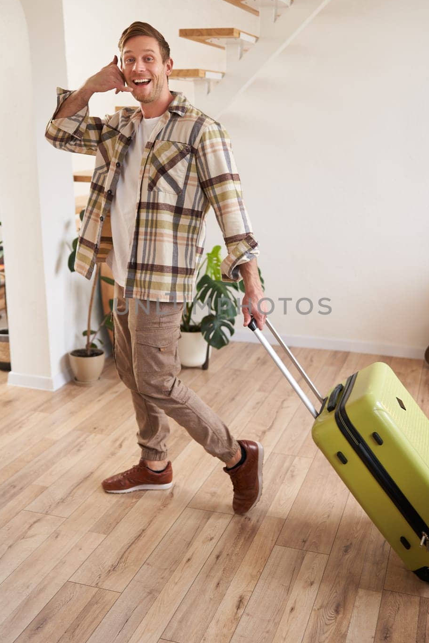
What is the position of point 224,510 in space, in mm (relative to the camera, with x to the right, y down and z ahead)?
(38, 696, 2550)

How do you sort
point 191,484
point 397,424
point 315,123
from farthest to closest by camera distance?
point 315,123
point 191,484
point 397,424

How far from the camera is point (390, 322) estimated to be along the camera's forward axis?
13.8 ft

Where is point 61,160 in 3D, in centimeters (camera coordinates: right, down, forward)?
(-78, -82, 350)

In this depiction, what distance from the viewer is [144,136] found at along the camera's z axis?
7.58 feet

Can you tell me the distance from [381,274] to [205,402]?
1375 millimetres

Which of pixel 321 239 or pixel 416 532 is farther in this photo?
pixel 321 239

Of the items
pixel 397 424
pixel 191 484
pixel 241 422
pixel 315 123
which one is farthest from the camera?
pixel 315 123

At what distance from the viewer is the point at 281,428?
3.25 m

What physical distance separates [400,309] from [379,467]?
2321mm

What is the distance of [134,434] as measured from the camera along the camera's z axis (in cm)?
315

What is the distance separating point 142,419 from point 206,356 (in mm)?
1460

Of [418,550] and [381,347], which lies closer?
[418,550]

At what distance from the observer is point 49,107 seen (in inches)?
131

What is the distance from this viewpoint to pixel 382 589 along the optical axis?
211 cm

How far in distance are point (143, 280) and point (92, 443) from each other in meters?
1.10

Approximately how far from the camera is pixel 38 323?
360 cm

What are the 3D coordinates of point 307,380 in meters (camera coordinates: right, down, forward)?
(0.32, 0.20, 2.35)

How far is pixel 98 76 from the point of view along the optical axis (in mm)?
2253

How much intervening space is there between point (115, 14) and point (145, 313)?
272cm

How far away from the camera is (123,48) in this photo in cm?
222

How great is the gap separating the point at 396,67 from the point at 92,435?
2.57 metres

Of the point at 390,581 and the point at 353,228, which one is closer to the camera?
the point at 390,581
